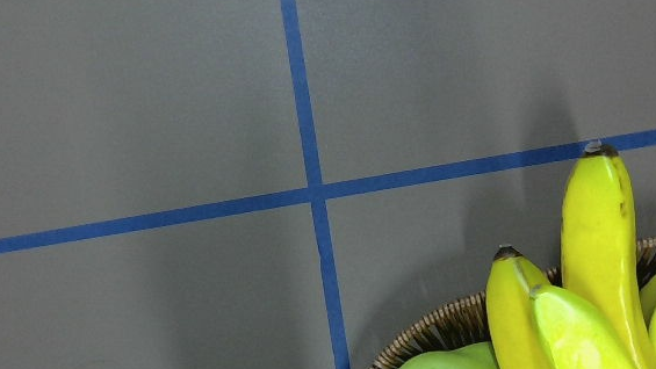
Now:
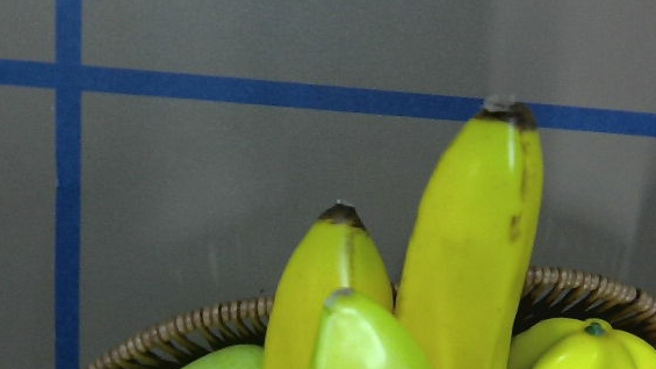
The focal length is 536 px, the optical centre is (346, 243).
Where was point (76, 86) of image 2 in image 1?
[321, 197]
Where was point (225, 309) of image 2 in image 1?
[451, 305]
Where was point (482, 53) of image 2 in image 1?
[566, 115]
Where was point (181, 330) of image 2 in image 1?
[428, 323]
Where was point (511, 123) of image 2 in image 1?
[604, 155]
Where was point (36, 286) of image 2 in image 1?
[318, 324]
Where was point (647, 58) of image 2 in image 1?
out of view
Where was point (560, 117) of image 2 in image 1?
[630, 142]
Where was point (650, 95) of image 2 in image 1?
out of view
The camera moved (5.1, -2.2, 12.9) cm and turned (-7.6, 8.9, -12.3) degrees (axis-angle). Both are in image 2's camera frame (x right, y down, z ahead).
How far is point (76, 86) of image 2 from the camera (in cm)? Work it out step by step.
Match in image 1: (321, 197)
Lens distortion: small
With the camera's turn undone = (321, 197) rotated by (7.6, -8.9, 12.3) degrees = (254, 109)
Parallax in x = 254 - 76 = 178 px
Pixels from centre = 254 - 346 = -92 px
Depth = (focal length · move right - pixels from centre · move ahead) / parallax = (536 · 5.1 - (-92) · 12.9) / 178 = (2733.6 - (-1186.8)) / 178 = 3920.4 / 178 = 22.0 cm
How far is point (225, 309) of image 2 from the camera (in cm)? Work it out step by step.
Match in image 1: (451, 305)
Lens distortion: small
With the camera's turn undone = (451, 305) rotated by (7.6, -8.9, 12.3) degrees = (359, 245)
Parallax in x = 359 - 225 = 134 px
Pixels from centre = 359 - 346 = 13 px
Depth = (focal length · move right - pixels from centre · move ahead) / parallax = (536 · 5.1 - 13 · 12.9) / 134 = (2733.6 - 167.7) / 134 = 2565.9 / 134 = 19.1 cm
